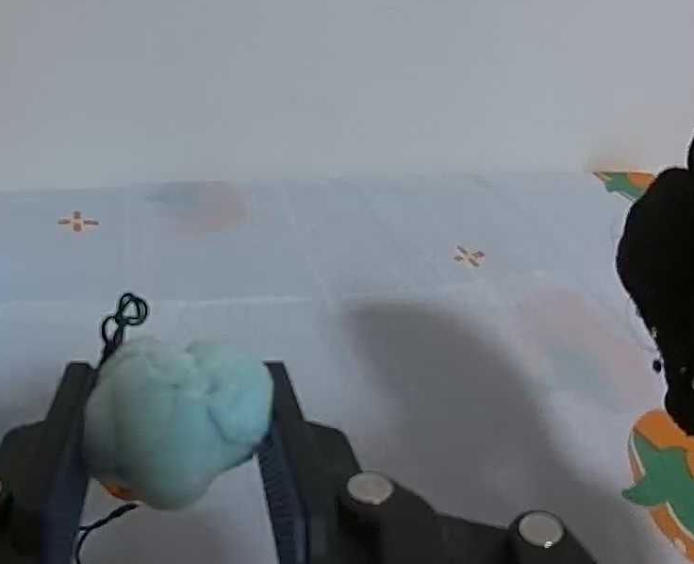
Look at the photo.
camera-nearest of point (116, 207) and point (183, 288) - Point (183, 288).
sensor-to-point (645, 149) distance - 49.8 centimetres.
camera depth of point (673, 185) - 14.4 centimetres.
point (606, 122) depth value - 45.6 centimetres.
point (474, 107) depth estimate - 39.3 centimetres.
